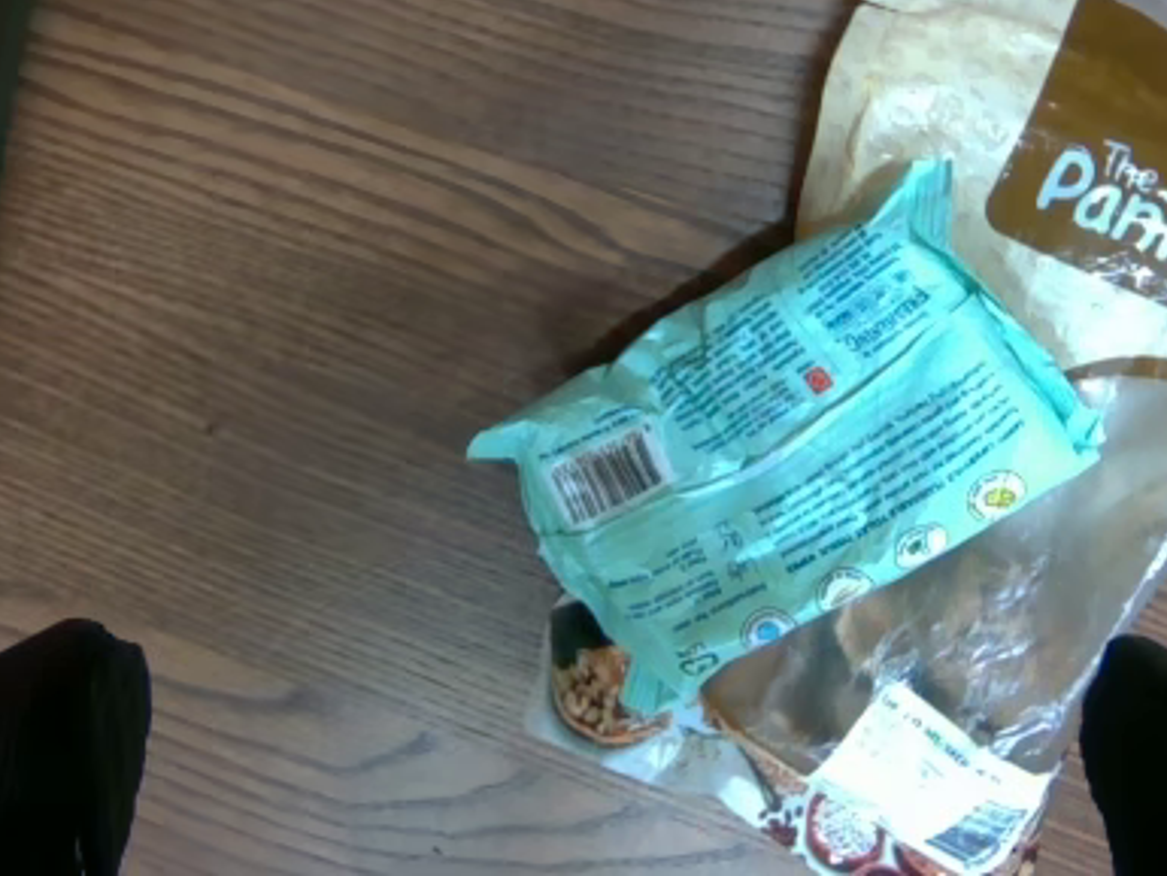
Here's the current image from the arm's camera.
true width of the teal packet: 3 inches
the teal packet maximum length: 4 inches
